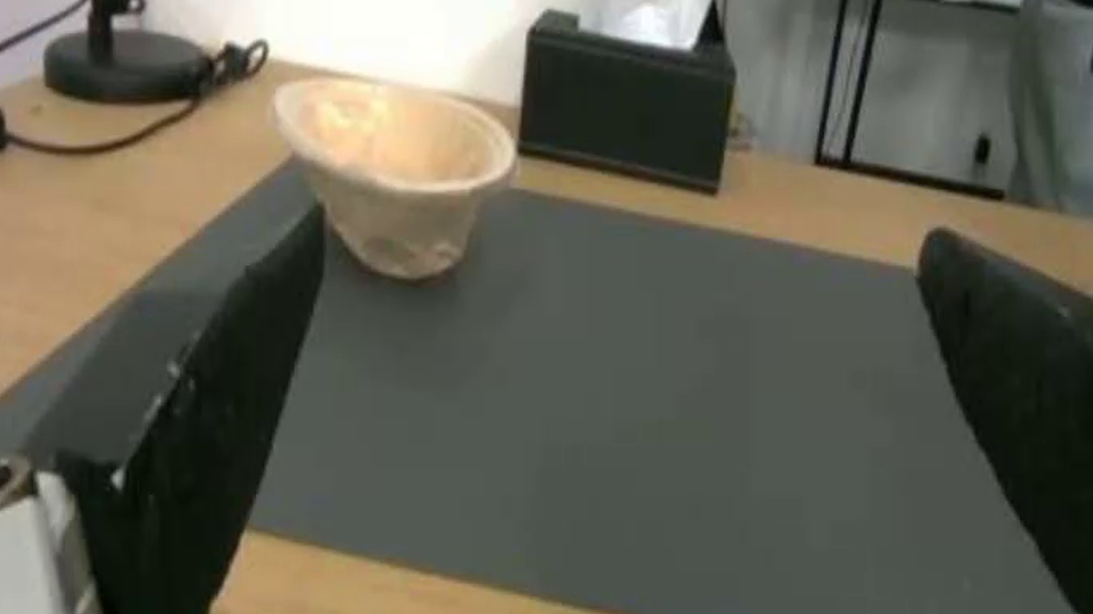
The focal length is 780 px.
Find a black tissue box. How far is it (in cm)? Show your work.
Pixel: (622, 107)
Opposite edges: (524, 79), (730, 121)
Size in the image = √((730 − 524)² + (121 − 79)²) = 210 px
Physical size ≈ 19.8 cm
Depth = focal length × physical size ÷ size in the image = 780 × 19.8 ÷ 210 = 73.5 cm
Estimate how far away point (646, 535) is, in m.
0.351
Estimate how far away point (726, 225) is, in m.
0.687
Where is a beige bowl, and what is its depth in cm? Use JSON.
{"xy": [411, 215], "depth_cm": 46.2}
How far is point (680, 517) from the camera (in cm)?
36.1
